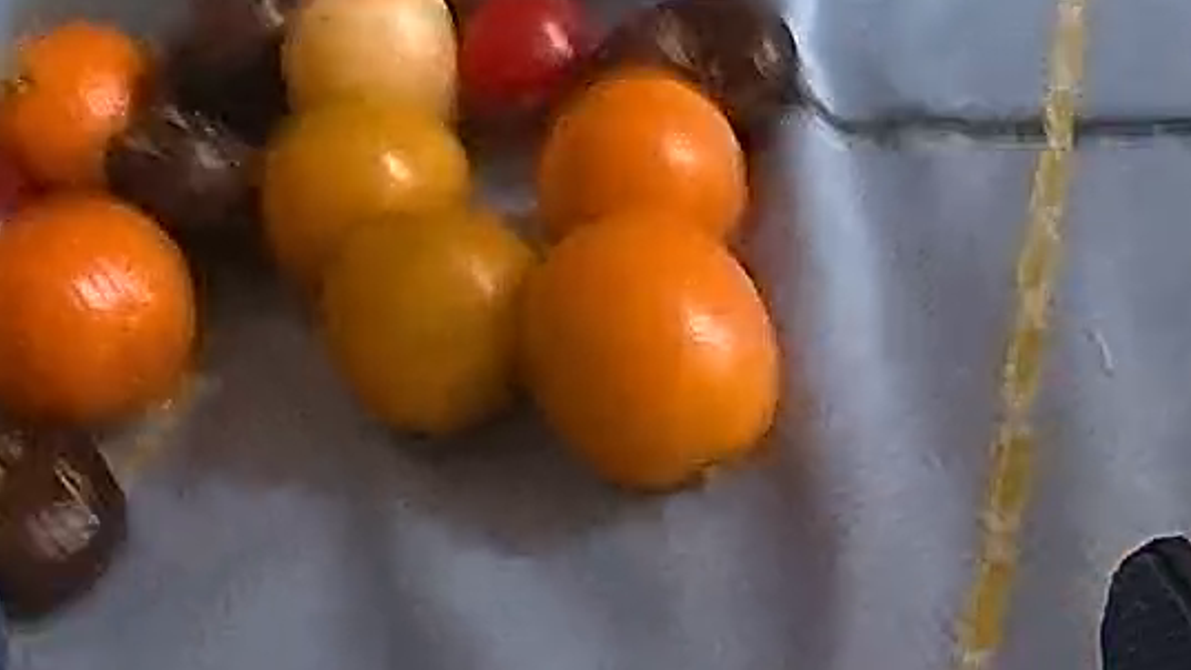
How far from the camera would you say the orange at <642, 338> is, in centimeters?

The orange at <642, 338> sits about 19.1 centimeters away.

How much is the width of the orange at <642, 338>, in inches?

Probably around 1.4 inches.

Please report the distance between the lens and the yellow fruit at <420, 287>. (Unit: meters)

Approximately 0.212 meters.

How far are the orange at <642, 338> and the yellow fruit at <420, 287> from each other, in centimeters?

It's about 4.0 centimeters.

